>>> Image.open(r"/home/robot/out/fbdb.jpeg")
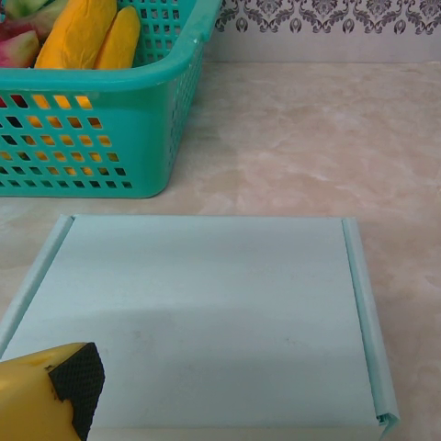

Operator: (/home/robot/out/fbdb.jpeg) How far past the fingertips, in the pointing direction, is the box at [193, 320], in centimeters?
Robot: Approximately 4.6 centimeters
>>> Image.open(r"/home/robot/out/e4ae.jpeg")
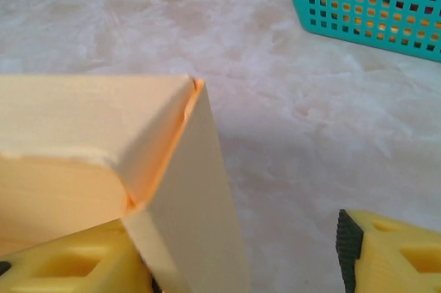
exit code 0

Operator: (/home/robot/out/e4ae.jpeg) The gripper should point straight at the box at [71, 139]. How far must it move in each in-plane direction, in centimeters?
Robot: Left 3.4 centimeters, up 3.8 centimeters
